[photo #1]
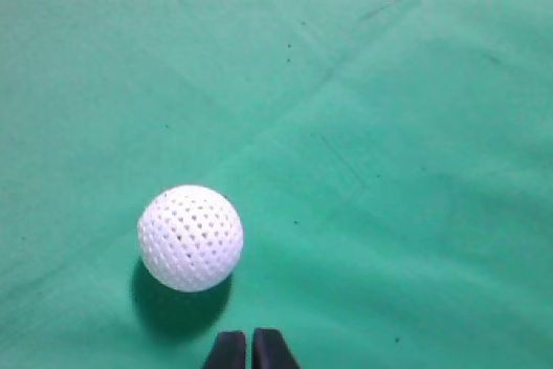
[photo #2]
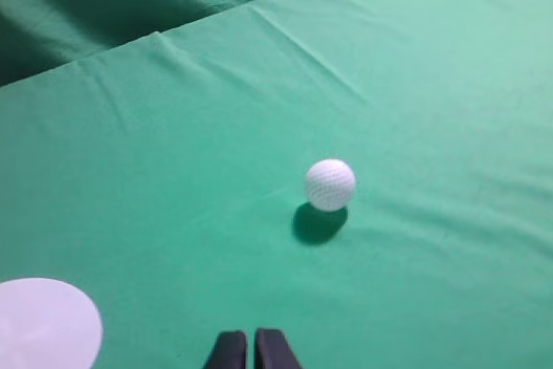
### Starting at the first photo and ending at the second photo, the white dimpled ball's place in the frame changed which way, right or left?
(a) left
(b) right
(b) right

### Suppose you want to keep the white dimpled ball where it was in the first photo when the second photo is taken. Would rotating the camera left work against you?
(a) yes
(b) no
(a) yes

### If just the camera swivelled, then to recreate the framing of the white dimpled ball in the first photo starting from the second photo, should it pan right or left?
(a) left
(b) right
(b) right

